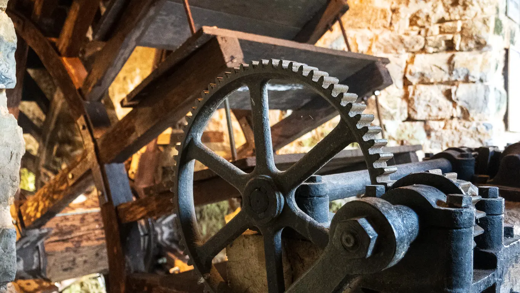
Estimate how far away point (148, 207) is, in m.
2.271
